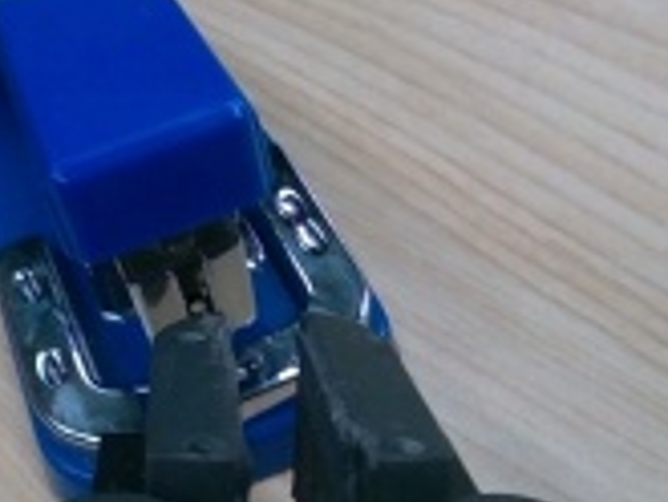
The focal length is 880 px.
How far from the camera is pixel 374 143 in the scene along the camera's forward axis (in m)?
0.178

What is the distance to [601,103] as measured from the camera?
7.17 inches

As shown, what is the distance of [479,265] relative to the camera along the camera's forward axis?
157 millimetres

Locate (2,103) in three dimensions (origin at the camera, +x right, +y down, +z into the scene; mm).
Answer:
(-68, -30, 175)

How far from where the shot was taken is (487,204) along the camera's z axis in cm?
16.6

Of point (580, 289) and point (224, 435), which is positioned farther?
point (580, 289)

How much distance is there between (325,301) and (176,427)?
0.160 feet

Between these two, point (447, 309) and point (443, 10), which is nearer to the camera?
point (447, 309)

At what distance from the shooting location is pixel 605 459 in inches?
5.19

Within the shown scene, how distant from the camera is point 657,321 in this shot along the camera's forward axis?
0.483 ft

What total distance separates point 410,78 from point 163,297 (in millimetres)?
96

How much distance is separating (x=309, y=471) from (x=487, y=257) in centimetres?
8.0

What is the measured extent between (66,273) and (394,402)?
3.03 inches

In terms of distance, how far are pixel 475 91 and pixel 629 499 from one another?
0.296ft

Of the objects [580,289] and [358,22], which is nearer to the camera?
[580,289]

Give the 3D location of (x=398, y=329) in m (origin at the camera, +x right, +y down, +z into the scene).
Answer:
(0.010, 0.013, 0.149)

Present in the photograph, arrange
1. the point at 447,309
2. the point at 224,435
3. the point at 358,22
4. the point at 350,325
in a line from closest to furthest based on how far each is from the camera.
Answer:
the point at 224,435 < the point at 350,325 < the point at 447,309 < the point at 358,22

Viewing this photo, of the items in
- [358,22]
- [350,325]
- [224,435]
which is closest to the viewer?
[224,435]

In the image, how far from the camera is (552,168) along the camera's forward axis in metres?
0.171

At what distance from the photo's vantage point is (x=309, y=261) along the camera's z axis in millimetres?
127

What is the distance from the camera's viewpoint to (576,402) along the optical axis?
0.453ft

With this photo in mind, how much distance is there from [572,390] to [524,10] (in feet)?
0.316

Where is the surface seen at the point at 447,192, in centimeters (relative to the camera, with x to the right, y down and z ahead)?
(2.0, -1.0, 16.9)
